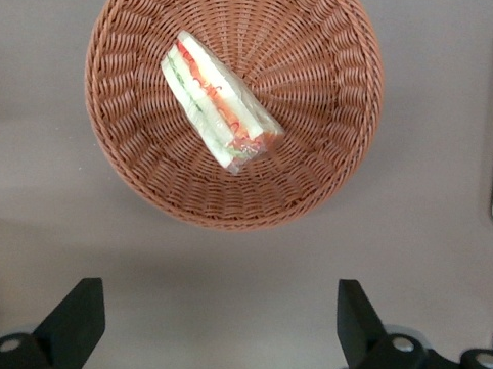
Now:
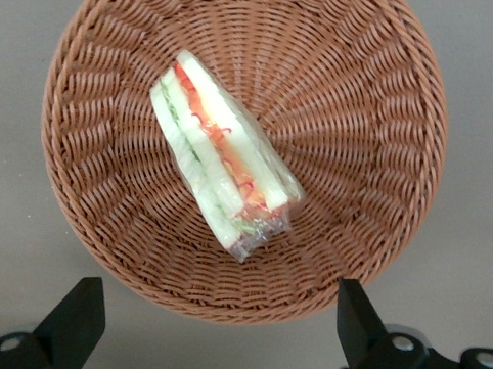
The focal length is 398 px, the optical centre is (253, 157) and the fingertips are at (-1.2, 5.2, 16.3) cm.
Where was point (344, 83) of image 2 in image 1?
[306, 43]
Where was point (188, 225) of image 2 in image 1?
[200, 163]
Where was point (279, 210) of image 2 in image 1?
[258, 138]
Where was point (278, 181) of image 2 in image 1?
[256, 119]
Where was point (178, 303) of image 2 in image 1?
[198, 218]
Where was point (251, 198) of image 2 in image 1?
[238, 132]
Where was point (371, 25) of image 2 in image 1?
out of view
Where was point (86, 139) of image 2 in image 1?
[117, 104]
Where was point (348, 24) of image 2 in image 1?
out of view
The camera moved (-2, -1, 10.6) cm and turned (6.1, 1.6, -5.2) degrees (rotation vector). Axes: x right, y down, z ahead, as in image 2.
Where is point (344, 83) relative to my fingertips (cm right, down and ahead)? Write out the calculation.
Same point in image 1: (306, 43)
Lens distortion: small
Without the rotation = (306, 43) rotated by (-6.1, -1.6, 5.2) degrees = (302, 93)
Parallax in x = 302 - 344 = -42 px
Pixels from centre = 302 - 253 = 49 px
Depth = (focal length * move right - pixels from centre * move ahead) / parallax = (398 * (-2) - 49 * 10.6) / (-42) = (-796 - 519.4) / (-42) = -1315.4 / (-42) = 31.3 cm
Right of the camera = (x - centre x) * depth / focal length = (344 - 253) * 31.3 / 398 = 7.2 cm
Down from the camera = (y - centre y) * depth / focal length = (83 - 157) * 31.3 / 398 = -5.8 cm
Offset = (right, down, depth) - fingertips = (7.2, -5.8, 31.3) - (-1.2, 5.2, 16.3) = (8.4, -11.0, 15.0) cm
Between the fingers? no
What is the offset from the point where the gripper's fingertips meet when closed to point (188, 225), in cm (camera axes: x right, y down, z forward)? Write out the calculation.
Same point in image 1: (200, 163)
Lens distortion: small
Without the rotation = (200, 163) rotated by (-6.1, -1.6, 5.2) degrees = (186, 200)
Parallax in y = 200 - 225 = -25 px
Pixels from centre = 200 - 157 = 43 px
Depth = (focal length * move down - pixels from centre * move ahead) / parallax = (398 * (-1) - 43 * 10.6) / (-25) = (-398 - 455.8) / (-25) = -853.8 / (-25) = 34.2 cm
Right of the camera = (x - centre x) * depth / focal length = (188 - 253) * 34.2 / 398 = -5.6 cm
Down from the camera = (y - centre y) * depth / focal length = (225 - 157) * 34.2 / 398 = 5.8 cm
Offset = (right, down, depth) - fingertips = (-5.6, 5.8, 34.2) - (-1.2, 5.2, 16.3) = (-4.4, 0.6, 17.9) cm
Between the fingers? no
